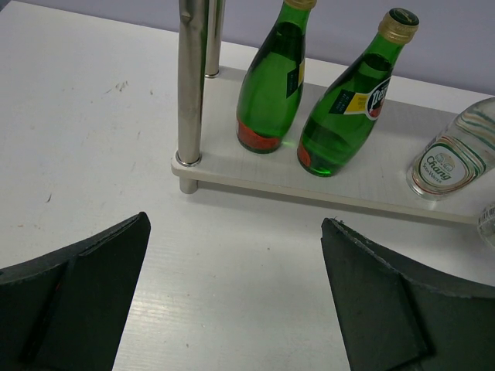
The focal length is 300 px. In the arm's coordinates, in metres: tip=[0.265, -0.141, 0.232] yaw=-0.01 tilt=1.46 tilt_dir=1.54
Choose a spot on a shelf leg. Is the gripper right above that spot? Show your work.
Shelf leg: at (193, 28)
Going straight down, the gripper lands at: (200, 311)
Gap right in the picture ≈ -0.036 m
Gap up in the picture ≈ 0.144 m
Picture right, in the arm's axes = (cos(yaw), sin(yaw)) = (cos(-0.01), sin(-0.01)) = (1.000, -0.010)
Picture up, in the arm's axes = (-sin(yaw), cos(yaw)) = (0.010, 1.000)
Move = gap right × picture right + gap up × picture up = -0.036 × (1.000, -0.010) + 0.144 × (0.010, 1.000) = (-0.035, 0.144) m
New position = tip + move = (0.265, -0.141) + (-0.035, 0.144) = (0.230, 0.003) m
Length of the move = √((-0.035)² + 0.144²) = 0.148 m
Lined up (within 0.02 m)? 0.148 ≥ 0.02, so no
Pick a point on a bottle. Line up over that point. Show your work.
Bottle: at (341, 121)
Going straight down, the gripper lands at: (200, 311)
Gap right in the picture ≈ 0.112 m
Gap up in the picture ≈ 0.153 m
Picture right, in the arm's axes = (cos(yaw), sin(yaw)) = (cos(-0.01), sin(-0.01)) = (1.000, -0.010)
Picture up, in the arm's axes = (-sin(yaw), cos(yaw)) = (0.010, 1.000)
Move = gap right × picture right + gap up × picture up = 0.112 × (1.000, -0.010) + 0.153 × (0.010, 1.000) = (0.114, 0.152) m
New position = tip + move = (0.265, -0.141) + (0.114, 0.152) = (0.379, 0.011) m
Length of the move = √(0.114² + 0.152²) = 0.190 m
Lined up already (within 0.02 m)? 0.190 ≥ 0.02, so no
